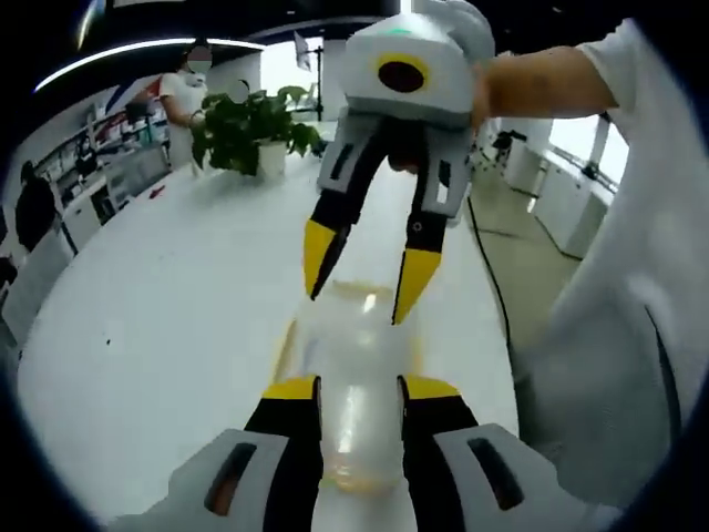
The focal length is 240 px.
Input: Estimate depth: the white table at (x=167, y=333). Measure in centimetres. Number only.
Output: 23.8
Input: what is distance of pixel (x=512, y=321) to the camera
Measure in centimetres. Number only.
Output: 127.2
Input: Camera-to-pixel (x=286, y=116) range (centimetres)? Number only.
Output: 50.4
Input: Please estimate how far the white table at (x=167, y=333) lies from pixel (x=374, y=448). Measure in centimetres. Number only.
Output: 30.1
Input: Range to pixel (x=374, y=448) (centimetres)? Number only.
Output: 17.3
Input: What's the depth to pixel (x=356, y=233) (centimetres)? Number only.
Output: 42.0
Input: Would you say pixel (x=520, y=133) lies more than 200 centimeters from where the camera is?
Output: yes
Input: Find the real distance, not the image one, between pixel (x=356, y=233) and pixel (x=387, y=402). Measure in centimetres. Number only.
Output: 29.1
